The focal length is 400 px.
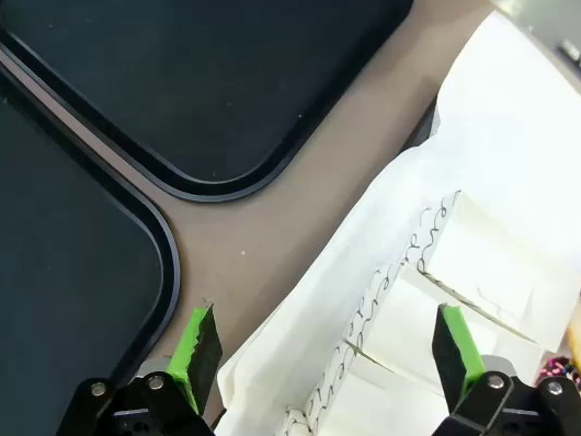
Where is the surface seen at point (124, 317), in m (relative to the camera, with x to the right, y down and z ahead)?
(-0.107, 0.064, 0.235)

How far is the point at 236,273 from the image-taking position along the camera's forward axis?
243 mm

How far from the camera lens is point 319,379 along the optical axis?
18.9cm

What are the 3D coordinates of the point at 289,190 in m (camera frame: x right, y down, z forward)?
(0.000, -0.018, 0.253)

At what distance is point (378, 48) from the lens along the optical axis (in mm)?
272

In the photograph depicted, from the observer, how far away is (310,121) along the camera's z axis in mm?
259

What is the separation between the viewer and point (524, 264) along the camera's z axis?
210 mm

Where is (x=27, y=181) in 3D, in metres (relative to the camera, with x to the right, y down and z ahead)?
(-0.192, -0.025, 0.244)

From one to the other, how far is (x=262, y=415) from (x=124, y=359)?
0.10 m

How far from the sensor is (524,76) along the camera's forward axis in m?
0.24

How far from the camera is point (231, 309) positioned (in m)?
0.24

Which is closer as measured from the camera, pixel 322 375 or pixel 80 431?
pixel 80 431

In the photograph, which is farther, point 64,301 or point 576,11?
point 576,11

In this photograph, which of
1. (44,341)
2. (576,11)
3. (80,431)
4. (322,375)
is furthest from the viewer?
(576,11)

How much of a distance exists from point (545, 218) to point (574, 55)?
4.923 ft

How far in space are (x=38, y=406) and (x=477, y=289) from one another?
0.30m

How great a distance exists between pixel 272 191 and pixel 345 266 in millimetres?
78

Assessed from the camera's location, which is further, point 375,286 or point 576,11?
point 576,11

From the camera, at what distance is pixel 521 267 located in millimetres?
210

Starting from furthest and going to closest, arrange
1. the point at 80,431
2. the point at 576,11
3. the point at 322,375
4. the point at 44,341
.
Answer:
the point at 576,11, the point at 44,341, the point at 322,375, the point at 80,431

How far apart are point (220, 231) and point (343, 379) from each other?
116 millimetres

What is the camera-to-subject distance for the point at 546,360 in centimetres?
23.0

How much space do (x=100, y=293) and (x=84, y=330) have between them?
28 mm
